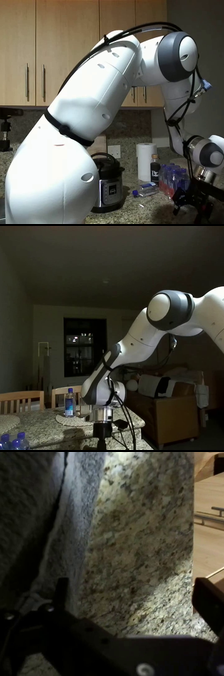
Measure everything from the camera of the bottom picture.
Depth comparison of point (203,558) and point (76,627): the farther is point (203,558).
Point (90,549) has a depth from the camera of two hundred forty-one millimetres.
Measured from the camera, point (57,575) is one hundred sixty-six millimetres away.
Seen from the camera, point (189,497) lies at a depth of two hundred ninety millimetres.
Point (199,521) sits eight hundred fifty-seven millimetres from the camera.
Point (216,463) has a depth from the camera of one thousand four hundred eighty-one millimetres.
